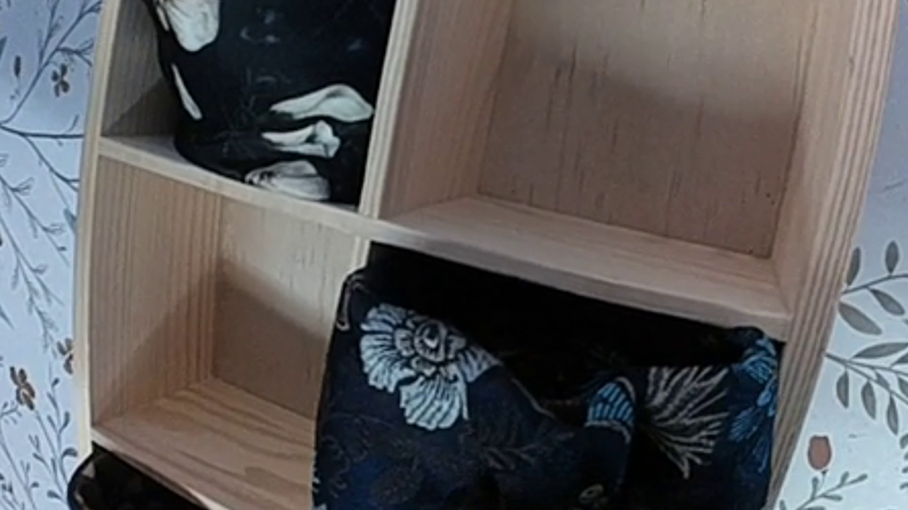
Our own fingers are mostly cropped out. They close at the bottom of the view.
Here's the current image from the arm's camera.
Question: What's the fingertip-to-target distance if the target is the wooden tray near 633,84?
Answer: 9.5 centimeters.

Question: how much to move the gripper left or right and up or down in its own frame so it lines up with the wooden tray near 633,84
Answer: Right by 1.9 centimeters and up by 3.4 centimeters.

